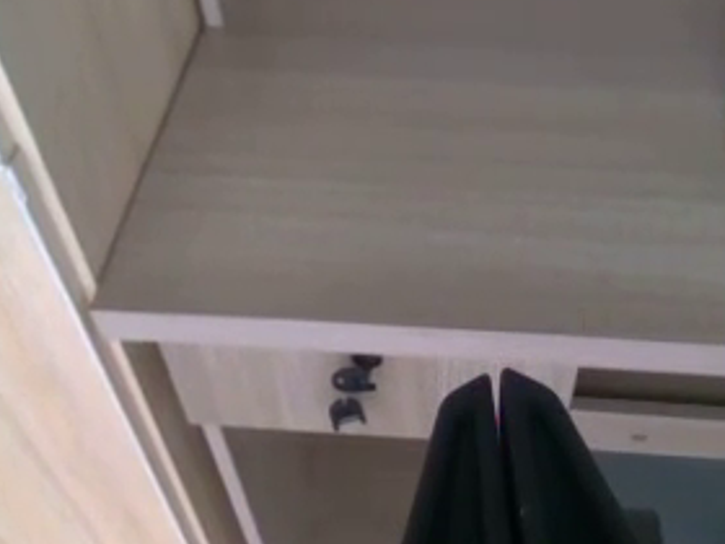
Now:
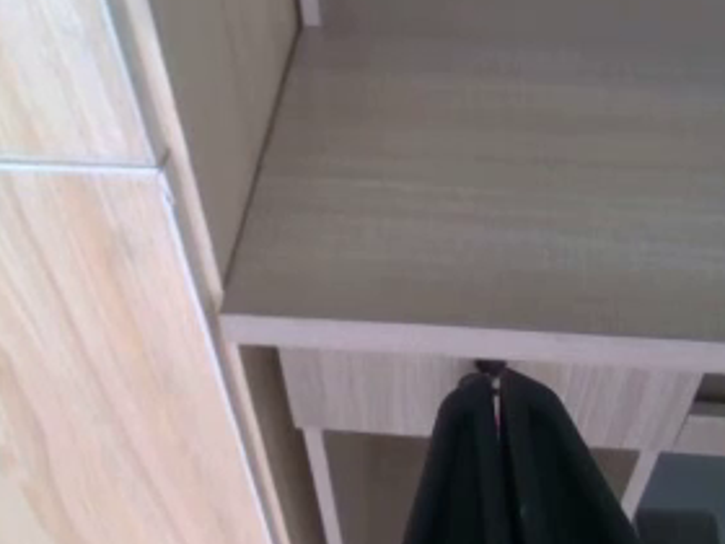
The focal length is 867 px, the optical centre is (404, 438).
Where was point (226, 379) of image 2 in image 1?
[111, 375]
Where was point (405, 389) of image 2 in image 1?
[289, 385]
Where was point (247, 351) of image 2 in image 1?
[129, 347]
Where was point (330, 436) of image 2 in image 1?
[230, 432]
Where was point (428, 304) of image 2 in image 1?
[297, 300]
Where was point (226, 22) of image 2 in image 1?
[94, 20]
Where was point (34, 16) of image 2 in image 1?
out of view
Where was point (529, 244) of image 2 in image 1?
[405, 240]
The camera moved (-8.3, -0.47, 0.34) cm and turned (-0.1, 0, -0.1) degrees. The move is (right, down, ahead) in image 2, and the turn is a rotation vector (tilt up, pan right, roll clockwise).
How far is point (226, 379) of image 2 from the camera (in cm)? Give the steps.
Match in image 1: (111, 375)
Lens distortion: small
Corrected for the turn = (111, 375) rotated by (0.1, 0, 0.1) degrees = (111, 373)
Disparity in x = 111 - 226 = -115 px
Pixels from centre = 111 - 404 = -293 px
Depth = (focal length × move right - pixels from centre × move ahead) / disparity = (867 × (-8.3) - (-293) × 0.34) / (-115) = (-7196.1 - (-99.62)) / (-115) = -7096.48 / (-115) = 61.7 cm
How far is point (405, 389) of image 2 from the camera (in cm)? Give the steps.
Match in image 1: (289, 385)
Lens distortion: small
Corrected for the turn = (289, 385) rotated by (0.1, 0, 0.1) degrees = (289, 383)
Disparity in x = 289 - 405 = -116 px
Pixels from centre = 289 - 404 = -115 px
Depth = (focal length × move right - pixels from centre × move ahead) / disparity = (867 × (-8.3) - (-115) × 0.34) / (-116) = (-7196.1 - (-39.1)) / (-116) = -7157 / (-116) = 61.7 cm
